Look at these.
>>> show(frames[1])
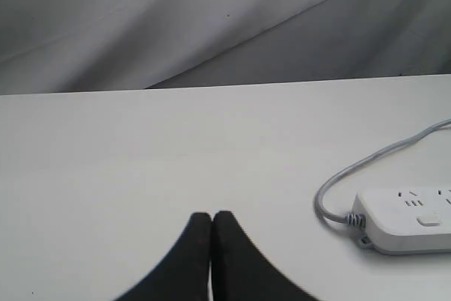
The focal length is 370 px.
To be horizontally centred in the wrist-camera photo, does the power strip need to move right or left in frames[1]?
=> left
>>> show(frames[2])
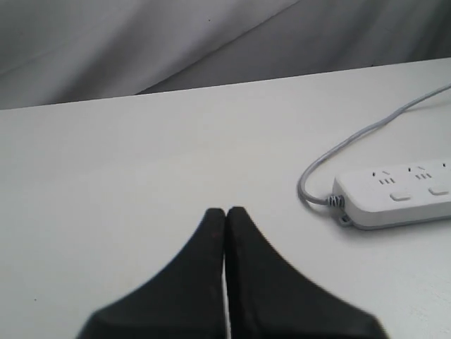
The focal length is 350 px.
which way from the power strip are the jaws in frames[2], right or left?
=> left
